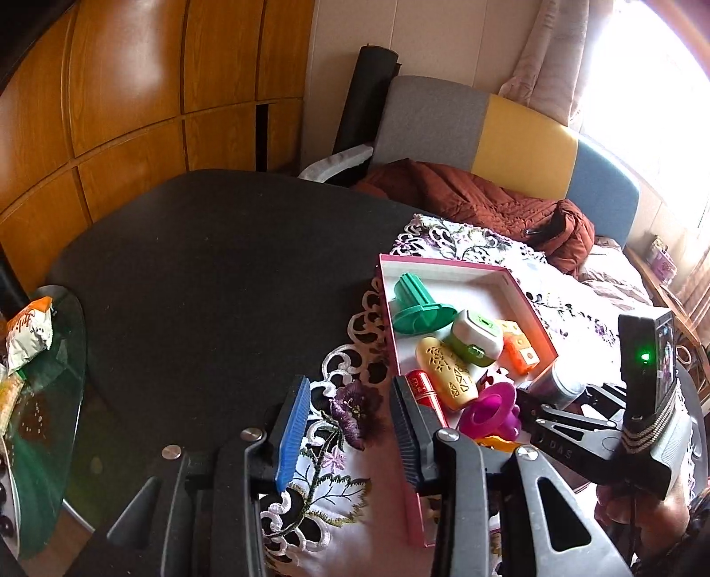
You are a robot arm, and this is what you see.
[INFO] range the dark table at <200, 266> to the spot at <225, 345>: 145 mm
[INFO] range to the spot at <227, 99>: 701 mm
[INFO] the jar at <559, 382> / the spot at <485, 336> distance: 81 mm
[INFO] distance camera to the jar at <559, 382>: 170 mm
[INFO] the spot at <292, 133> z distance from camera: 1151 mm
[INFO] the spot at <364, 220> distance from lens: 444 mm
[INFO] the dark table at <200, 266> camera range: 326 mm
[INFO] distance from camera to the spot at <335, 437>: 194 mm
